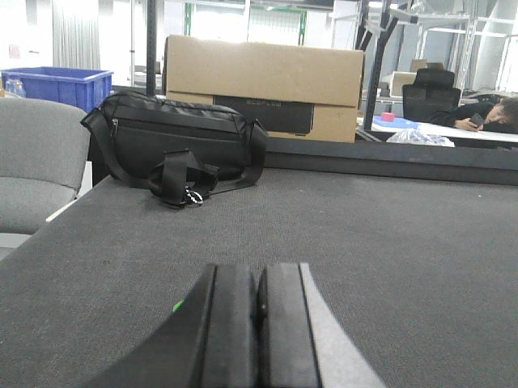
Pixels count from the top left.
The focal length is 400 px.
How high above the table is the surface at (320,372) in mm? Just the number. 186
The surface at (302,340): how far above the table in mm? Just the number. 185
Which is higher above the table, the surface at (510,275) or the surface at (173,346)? surface at (173,346)
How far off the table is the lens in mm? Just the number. 237
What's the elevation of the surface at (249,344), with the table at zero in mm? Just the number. 185
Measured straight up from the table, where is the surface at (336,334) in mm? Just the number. 185
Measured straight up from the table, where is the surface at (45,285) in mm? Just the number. 0
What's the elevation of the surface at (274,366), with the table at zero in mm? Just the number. 185
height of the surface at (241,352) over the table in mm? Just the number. 185
